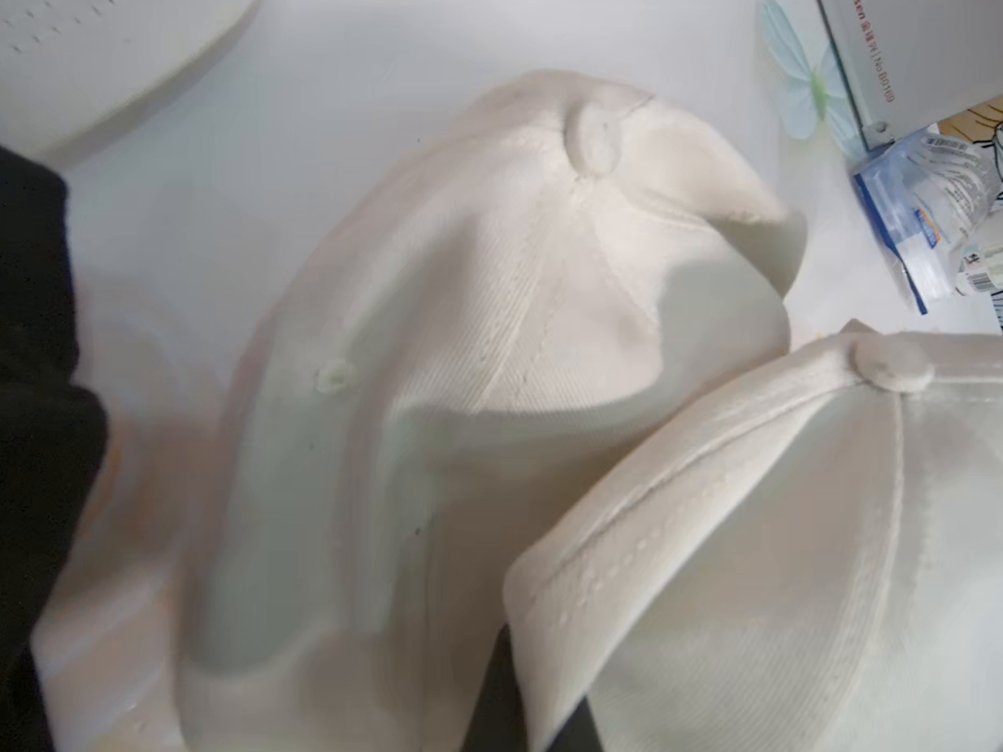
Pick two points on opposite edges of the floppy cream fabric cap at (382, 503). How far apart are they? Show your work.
True size: about 18.1 cm
Opposite edges: (187, 739), (700, 120)
Apparent size = sqrt((700 - 187)^2 + (739 - 120)^2) = 804 px
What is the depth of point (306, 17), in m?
0.171
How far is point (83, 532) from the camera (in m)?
0.125
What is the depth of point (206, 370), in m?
0.143
